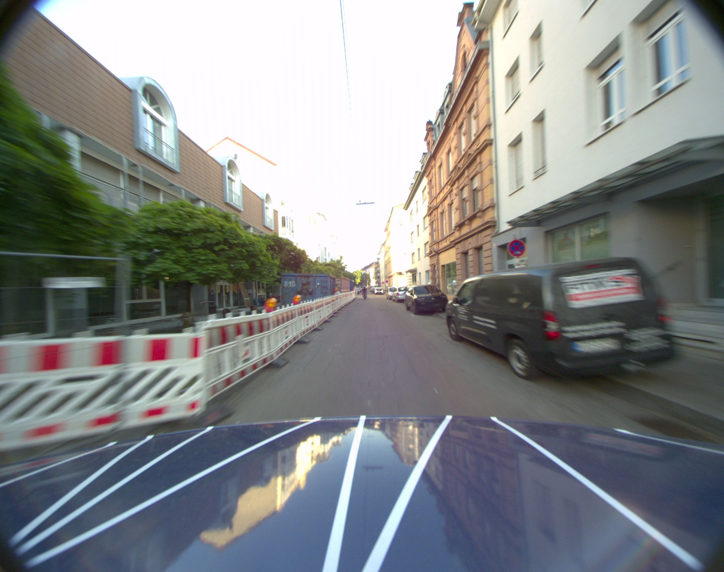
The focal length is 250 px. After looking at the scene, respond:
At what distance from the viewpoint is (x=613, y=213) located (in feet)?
18.9

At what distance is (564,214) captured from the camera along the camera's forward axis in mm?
6906

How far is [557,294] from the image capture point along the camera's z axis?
338cm

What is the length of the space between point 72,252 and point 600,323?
25.3ft

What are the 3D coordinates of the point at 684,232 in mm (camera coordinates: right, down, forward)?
(6382, -1112, 5053)

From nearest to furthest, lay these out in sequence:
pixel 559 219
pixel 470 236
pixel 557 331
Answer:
1. pixel 557 331
2. pixel 559 219
3. pixel 470 236

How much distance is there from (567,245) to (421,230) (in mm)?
20328

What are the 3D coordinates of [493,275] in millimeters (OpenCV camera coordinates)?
(5894, -588, 11530)

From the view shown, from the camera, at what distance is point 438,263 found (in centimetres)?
2116

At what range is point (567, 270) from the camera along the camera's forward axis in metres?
8.21

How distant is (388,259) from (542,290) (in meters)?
67.5

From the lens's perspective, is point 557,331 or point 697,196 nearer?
point 557,331

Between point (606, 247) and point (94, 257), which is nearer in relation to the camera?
point (94, 257)

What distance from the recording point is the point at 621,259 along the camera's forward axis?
5.59 m

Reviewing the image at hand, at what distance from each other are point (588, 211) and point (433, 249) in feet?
54.3

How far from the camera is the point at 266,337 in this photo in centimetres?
500

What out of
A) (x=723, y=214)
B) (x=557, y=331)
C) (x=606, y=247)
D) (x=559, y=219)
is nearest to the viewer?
(x=557, y=331)

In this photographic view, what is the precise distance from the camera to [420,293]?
16.0 m

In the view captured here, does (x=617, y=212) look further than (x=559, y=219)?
No

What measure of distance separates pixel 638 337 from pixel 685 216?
4043mm

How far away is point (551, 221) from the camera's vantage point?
751 centimetres

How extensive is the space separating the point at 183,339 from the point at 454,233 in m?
15.6

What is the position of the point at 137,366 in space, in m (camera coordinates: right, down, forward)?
(-2.37, 0.82, 2.67)
